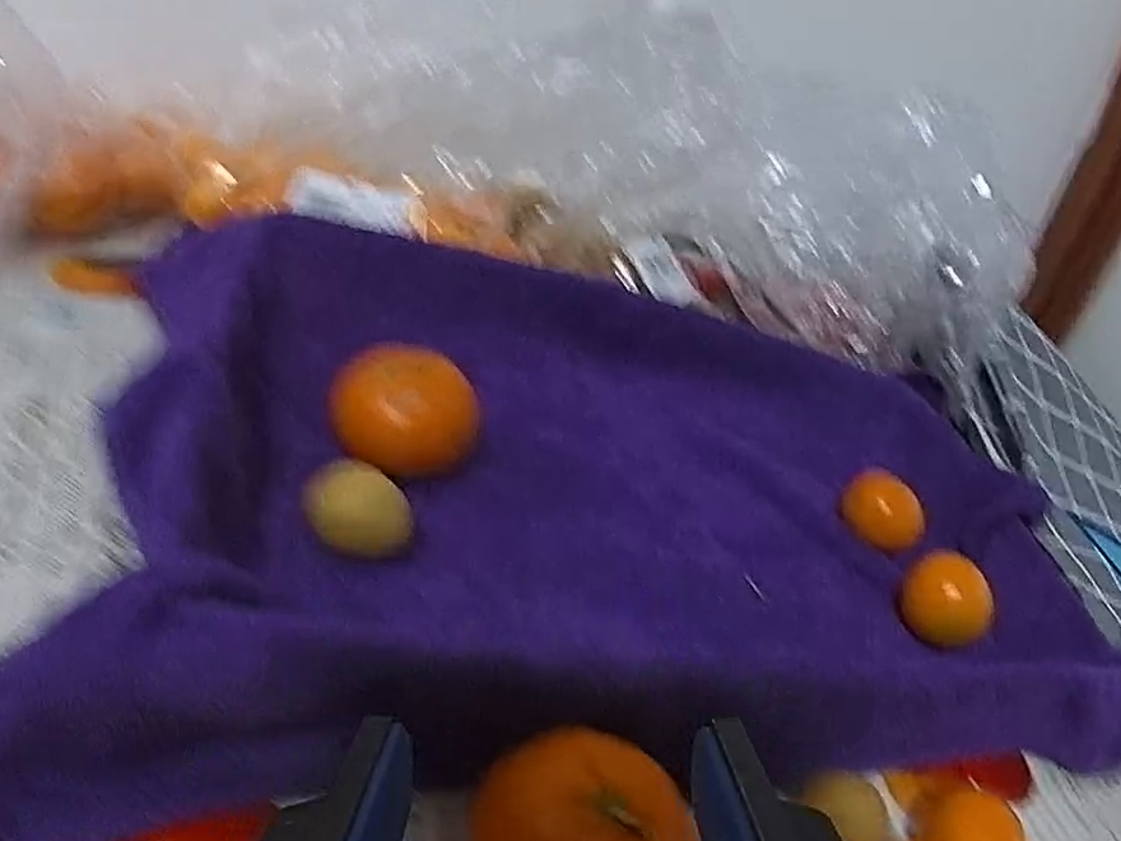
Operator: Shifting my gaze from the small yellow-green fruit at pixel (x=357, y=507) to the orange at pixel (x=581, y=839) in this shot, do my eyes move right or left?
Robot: right
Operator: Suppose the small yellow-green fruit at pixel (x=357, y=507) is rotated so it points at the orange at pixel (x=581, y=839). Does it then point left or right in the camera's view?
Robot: right
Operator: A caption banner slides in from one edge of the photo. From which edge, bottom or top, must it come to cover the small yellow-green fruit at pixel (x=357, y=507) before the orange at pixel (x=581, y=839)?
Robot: top
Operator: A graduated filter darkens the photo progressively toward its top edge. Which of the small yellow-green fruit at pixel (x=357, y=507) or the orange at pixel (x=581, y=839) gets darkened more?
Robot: the small yellow-green fruit
